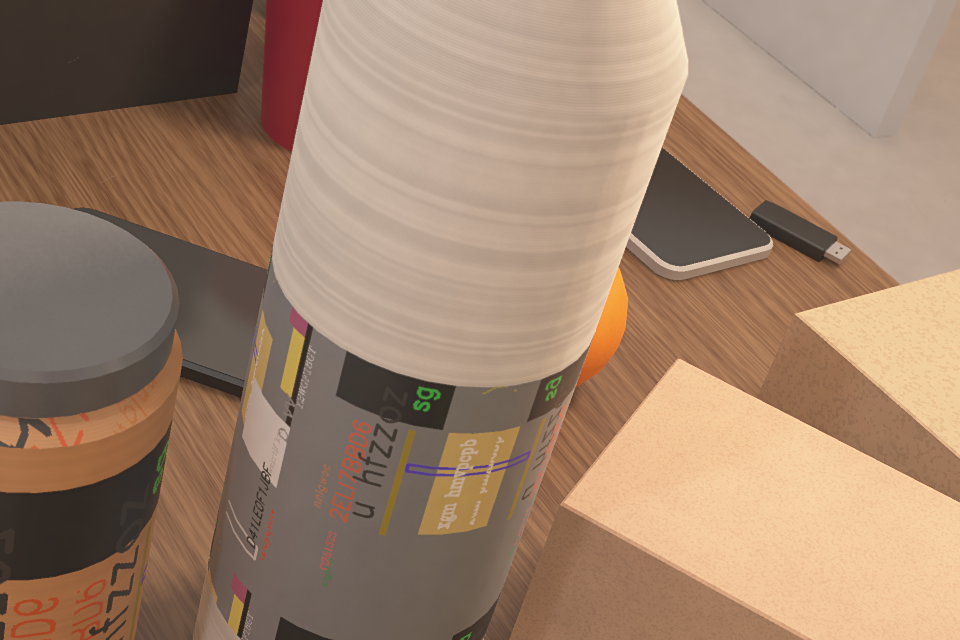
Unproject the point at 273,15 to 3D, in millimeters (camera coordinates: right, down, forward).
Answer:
(-93, -138, 723)

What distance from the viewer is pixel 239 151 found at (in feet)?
2.440

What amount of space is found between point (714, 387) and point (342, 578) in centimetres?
15.9

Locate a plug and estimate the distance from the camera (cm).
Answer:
(799, 233), 79.4 cm

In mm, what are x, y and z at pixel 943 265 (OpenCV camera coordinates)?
(741, -87, 2557)

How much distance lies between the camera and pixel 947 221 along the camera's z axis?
2681 mm

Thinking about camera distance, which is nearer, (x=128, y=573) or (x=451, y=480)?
(x=451, y=480)

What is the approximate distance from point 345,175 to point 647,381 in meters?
0.331

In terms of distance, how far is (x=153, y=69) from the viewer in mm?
746

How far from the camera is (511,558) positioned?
460 mm

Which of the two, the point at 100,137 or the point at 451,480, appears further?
the point at 100,137

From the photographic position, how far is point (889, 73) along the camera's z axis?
280.9cm

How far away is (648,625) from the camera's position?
0.469 m

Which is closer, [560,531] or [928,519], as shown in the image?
[560,531]

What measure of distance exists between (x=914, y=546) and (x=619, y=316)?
0.173m

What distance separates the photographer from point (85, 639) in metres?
0.441

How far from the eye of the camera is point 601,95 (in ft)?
1.146

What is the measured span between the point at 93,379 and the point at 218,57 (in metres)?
0.407
